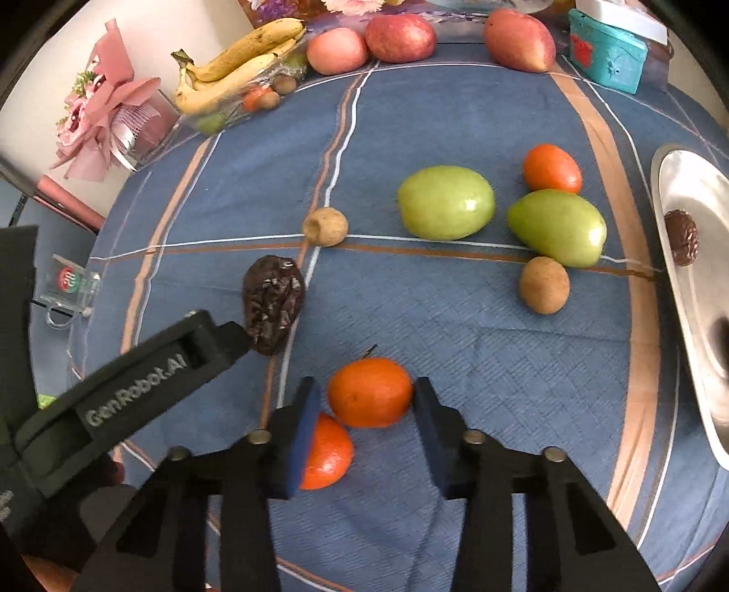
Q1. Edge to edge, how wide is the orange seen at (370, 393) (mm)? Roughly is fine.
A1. 34 mm

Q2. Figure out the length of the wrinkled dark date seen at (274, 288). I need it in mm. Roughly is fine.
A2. 53 mm

